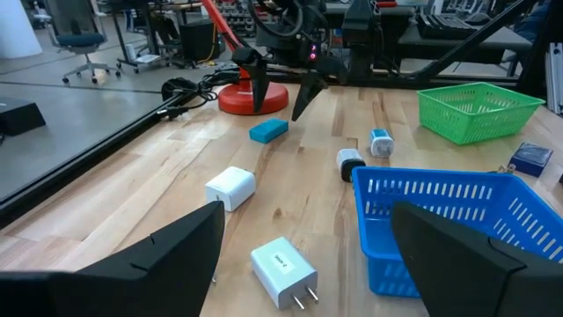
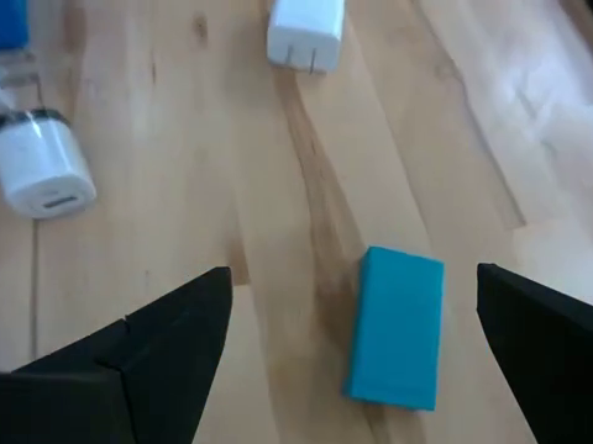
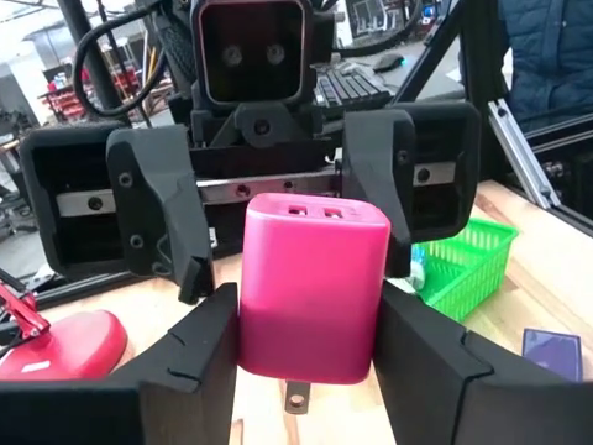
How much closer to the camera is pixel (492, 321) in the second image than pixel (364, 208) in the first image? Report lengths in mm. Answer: 197
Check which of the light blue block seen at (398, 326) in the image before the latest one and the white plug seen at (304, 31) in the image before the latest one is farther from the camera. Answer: white plug
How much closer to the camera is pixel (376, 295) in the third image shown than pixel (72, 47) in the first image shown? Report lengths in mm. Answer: 3394
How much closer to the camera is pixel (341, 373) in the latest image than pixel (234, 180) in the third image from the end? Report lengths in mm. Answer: 222
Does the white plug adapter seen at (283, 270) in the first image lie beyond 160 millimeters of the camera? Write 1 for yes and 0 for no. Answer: 1
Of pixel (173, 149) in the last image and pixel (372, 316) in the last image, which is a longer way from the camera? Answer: pixel (173, 149) in the last image
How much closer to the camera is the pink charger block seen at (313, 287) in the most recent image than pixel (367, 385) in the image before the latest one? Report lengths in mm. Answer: 72
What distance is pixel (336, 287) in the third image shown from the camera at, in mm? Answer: 88
